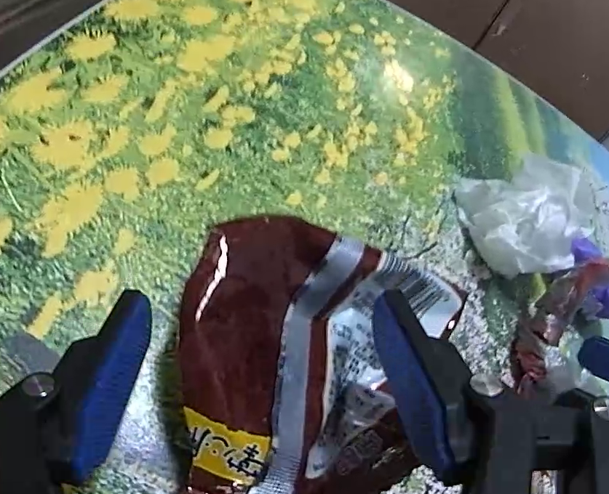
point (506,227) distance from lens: 19.5 centimetres.
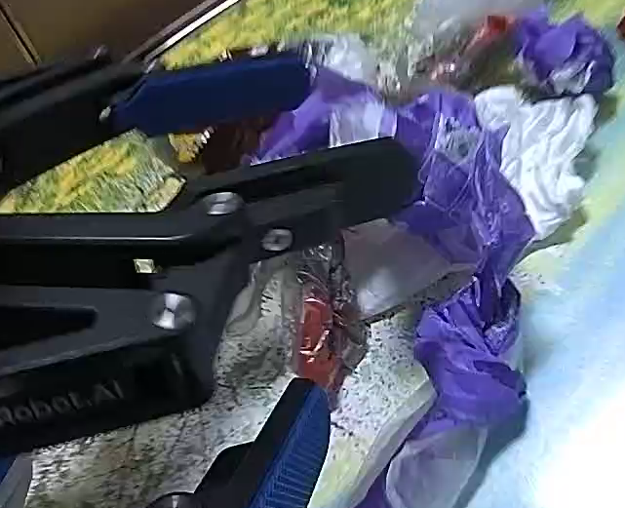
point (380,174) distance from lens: 13.2 centimetres.
